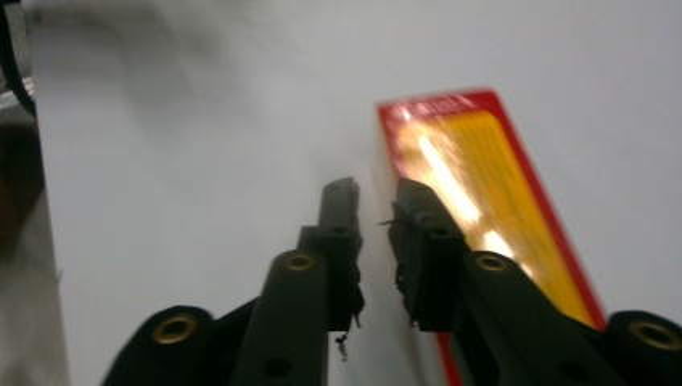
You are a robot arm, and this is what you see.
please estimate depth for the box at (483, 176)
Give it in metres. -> roughly 0.135 metres
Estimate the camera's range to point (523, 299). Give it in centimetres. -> roughly 6.1 centimetres
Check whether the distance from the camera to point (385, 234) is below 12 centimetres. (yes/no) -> no
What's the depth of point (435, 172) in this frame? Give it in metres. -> roughly 0.137 metres
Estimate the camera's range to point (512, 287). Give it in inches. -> roughly 2.5 inches
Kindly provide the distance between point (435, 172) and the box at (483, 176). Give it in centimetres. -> roughly 1.8 centimetres
